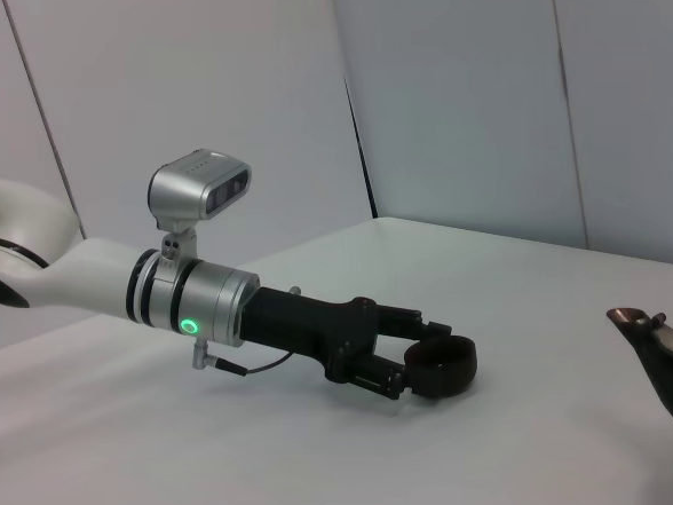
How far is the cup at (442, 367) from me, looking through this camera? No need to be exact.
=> 47 cm
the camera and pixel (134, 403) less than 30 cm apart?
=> no
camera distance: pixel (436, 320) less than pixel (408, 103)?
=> yes
